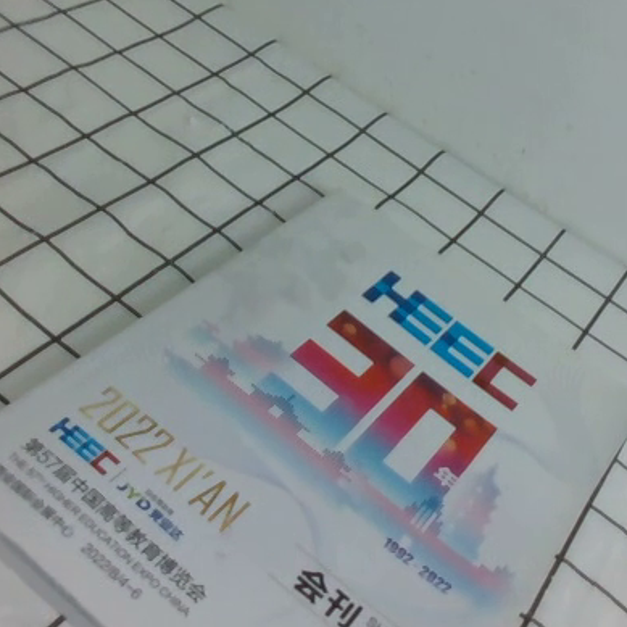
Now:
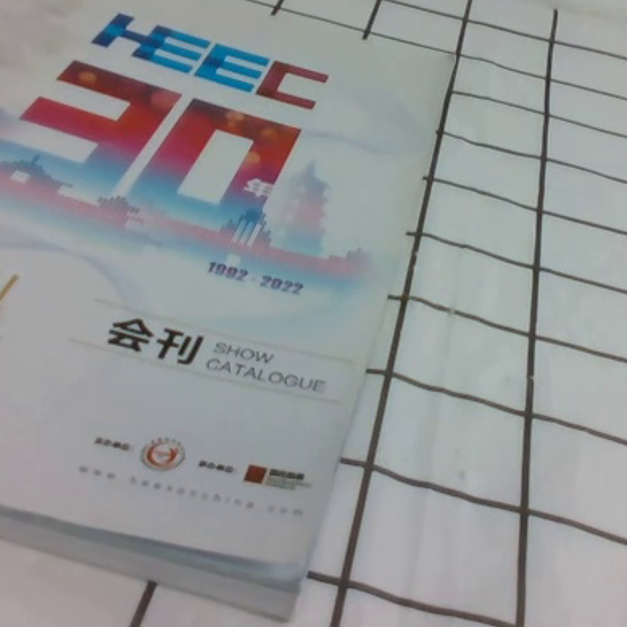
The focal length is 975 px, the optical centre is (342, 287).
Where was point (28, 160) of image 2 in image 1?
[285, 397]
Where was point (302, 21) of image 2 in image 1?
[533, 308]
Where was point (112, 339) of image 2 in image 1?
[297, 585]
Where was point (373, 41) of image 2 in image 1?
[587, 345]
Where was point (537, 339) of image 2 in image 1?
out of view
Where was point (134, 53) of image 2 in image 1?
[391, 314]
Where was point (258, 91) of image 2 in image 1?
[475, 378]
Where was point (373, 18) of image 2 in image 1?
[595, 319]
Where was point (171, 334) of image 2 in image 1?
[340, 596]
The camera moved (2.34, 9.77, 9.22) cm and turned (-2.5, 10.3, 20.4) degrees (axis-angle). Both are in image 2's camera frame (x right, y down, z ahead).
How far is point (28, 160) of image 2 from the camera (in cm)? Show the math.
Same point in image 1: (285, 397)
Lens distortion: small
Corrected for the turn = (285, 397) rotated by (2.5, -10.3, -20.4) degrees = (145, 401)
Disparity in y = 401 − 160 = 241 px
Pixels from centre = 401 − 287 = 114 px
Depth = (focal length × move down − pixels from centre × move ahead) / disparity = (975 × 9.77 − 114 × 9.22) / 241 = (9525.75 − 1051.08) / 241 = 8474.67 / 241 = 35.2 cm
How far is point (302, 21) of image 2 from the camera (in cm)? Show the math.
Same point in image 1: (533, 308)
Lens distortion: small
Corrected for the turn = (533, 308) rotated by (2.5, -10.3, -20.4) degrees = (347, 230)
Disparity in y = 230 − 21 = 209 px
Pixels from centre = 230 − 287 = -57 px
Depth = (focal length × move down − pixels from centre × move ahead) / disparity = (975 × 9.77 − (-57) × 9.22) / 209 = (9525.75 − (-525.54)) / 209 = 10051.29 / 209 = 48.1 cm
